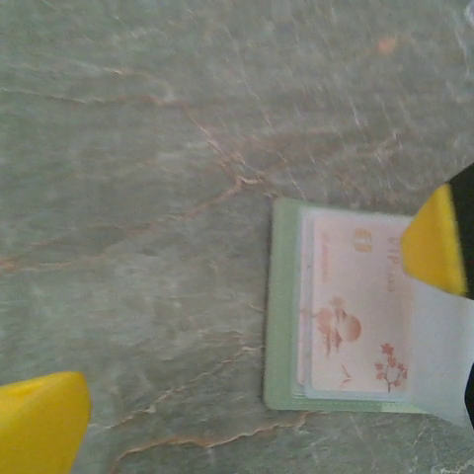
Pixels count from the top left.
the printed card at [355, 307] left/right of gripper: Right
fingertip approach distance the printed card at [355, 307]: 0.090 m
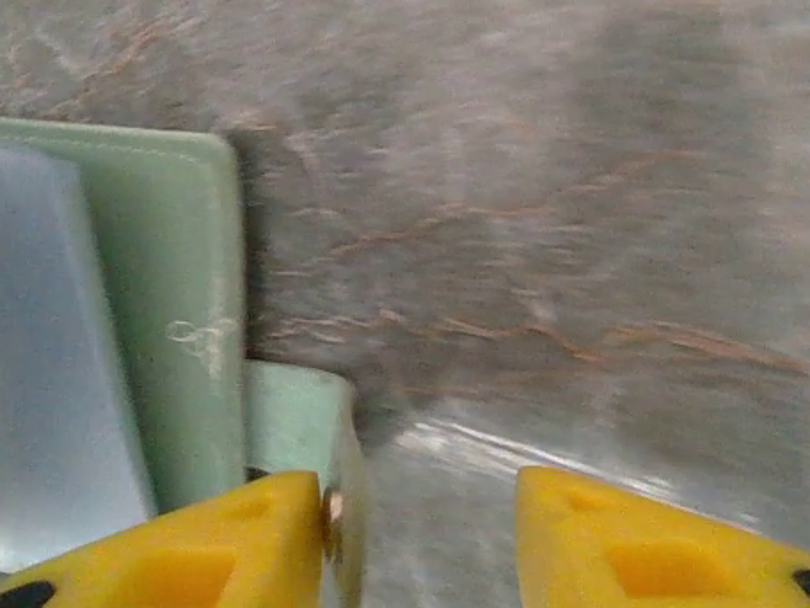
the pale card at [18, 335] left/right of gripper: Left
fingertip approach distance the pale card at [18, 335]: 0.026 m
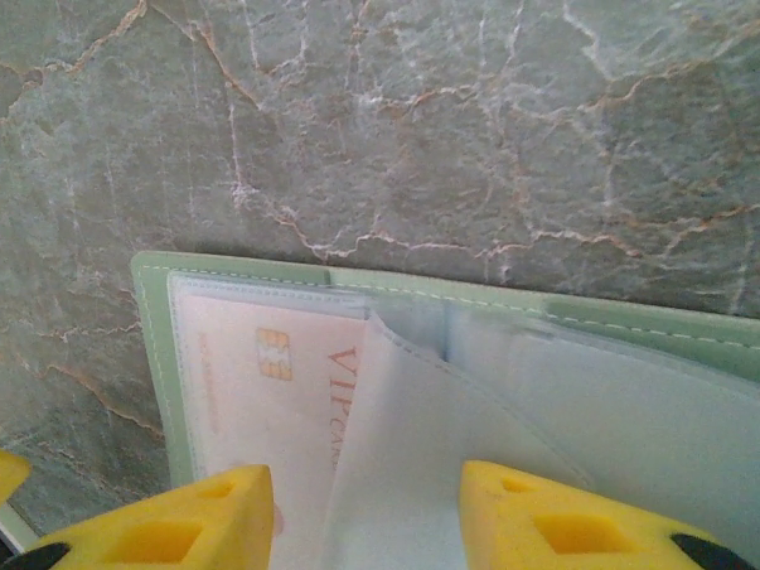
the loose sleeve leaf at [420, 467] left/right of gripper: Right
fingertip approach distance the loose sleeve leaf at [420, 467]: 0.007 m
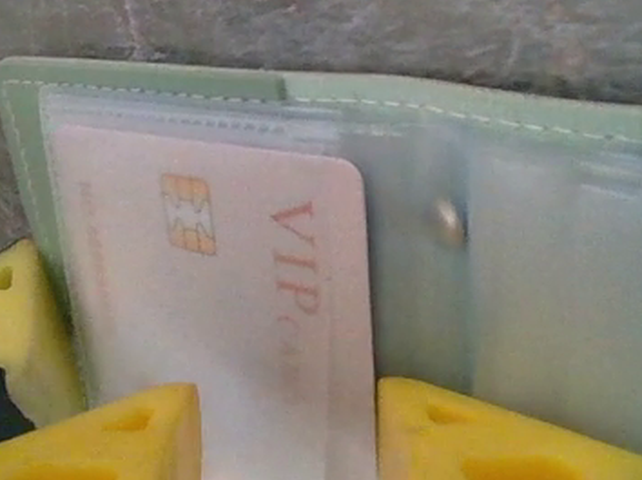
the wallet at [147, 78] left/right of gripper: Left
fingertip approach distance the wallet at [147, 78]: 0.033 m
